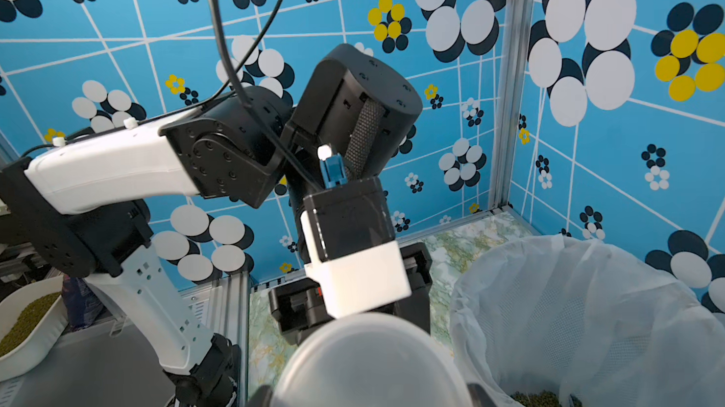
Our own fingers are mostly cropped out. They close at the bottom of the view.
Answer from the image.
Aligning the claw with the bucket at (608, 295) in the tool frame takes 29cm to the right and 16cm down.
